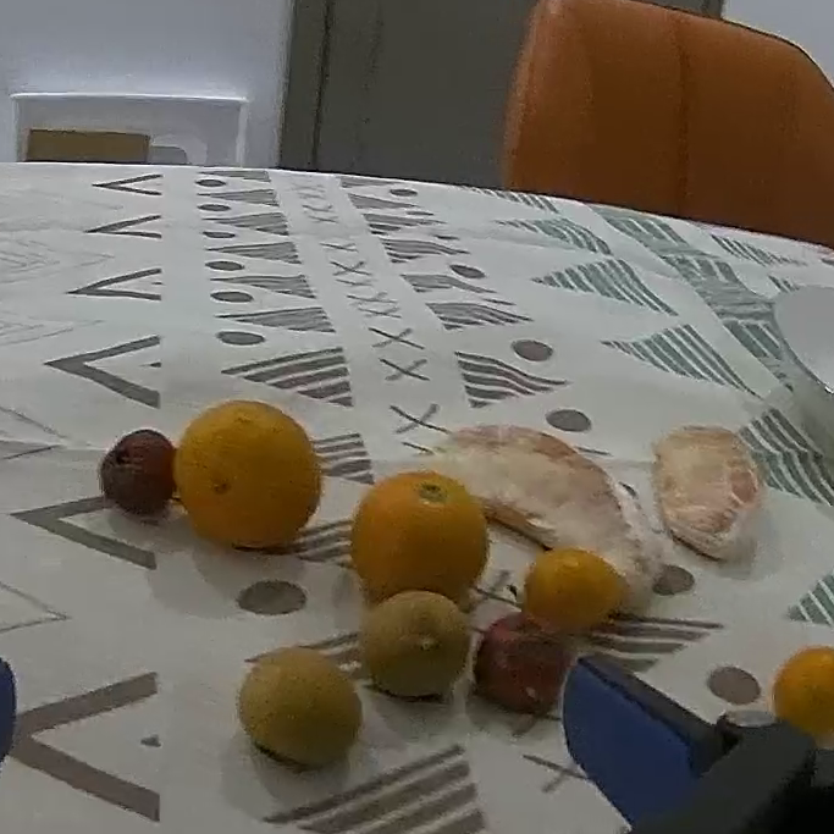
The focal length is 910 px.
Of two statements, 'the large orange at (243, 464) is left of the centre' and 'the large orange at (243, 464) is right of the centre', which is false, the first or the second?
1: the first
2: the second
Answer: 2
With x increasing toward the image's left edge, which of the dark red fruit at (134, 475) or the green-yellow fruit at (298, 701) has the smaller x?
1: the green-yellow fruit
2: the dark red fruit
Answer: 1
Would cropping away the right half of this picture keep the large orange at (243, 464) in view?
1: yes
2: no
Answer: 1
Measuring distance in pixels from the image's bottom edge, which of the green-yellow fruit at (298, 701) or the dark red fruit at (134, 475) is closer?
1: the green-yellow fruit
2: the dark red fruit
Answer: 1
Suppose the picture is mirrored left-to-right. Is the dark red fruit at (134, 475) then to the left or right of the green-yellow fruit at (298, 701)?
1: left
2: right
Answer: 2
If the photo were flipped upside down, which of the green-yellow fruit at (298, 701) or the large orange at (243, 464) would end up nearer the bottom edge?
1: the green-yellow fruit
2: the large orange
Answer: 2
